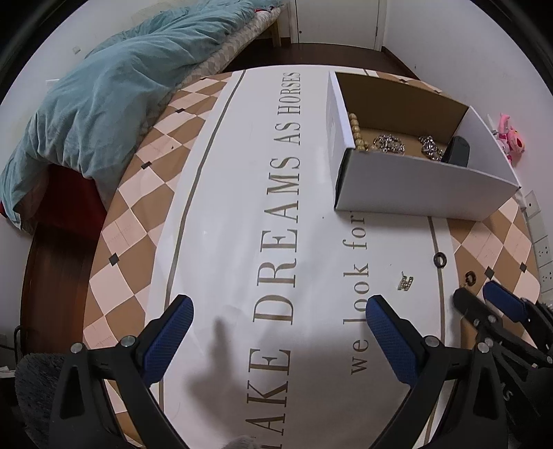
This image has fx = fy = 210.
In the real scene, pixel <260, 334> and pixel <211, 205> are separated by 4 inches, point to point.
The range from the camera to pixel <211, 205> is 7 inches.
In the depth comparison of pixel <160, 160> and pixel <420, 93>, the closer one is pixel <420, 93>.
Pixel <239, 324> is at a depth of 5 inches.
